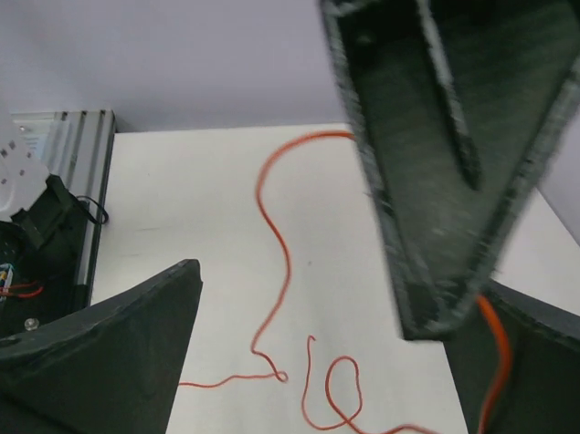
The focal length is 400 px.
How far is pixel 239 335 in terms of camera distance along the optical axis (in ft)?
1.563

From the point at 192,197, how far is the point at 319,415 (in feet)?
1.165

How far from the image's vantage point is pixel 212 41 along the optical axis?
2.127 ft

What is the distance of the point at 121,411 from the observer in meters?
0.092

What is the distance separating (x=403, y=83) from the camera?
0.101m

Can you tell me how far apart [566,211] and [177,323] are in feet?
2.342

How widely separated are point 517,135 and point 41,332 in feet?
0.380

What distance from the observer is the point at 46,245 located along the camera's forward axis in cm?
45.6

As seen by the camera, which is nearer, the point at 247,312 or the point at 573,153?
the point at 247,312

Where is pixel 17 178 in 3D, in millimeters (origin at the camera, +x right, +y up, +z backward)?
(-259, 37, -394)

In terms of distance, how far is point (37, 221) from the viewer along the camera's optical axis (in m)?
0.428

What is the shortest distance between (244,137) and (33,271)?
0.376m

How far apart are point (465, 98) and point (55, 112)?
0.784m

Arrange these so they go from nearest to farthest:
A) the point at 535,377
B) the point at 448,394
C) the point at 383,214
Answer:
the point at 535,377 < the point at 383,214 < the point at 448,394

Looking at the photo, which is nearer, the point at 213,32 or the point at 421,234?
the point at 421,234

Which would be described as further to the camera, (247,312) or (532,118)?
(247,312)

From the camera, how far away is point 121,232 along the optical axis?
563 millimetres

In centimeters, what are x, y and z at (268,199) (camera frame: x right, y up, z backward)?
(-3.3, 2.7, -61.6)

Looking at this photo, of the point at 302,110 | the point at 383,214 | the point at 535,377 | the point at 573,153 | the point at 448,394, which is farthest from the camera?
the point at 302,110

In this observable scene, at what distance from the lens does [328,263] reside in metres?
0.548

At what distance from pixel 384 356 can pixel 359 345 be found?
0.033 m

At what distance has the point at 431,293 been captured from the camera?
3.62 inches

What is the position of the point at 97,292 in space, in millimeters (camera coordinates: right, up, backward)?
(-236, -93, -501)
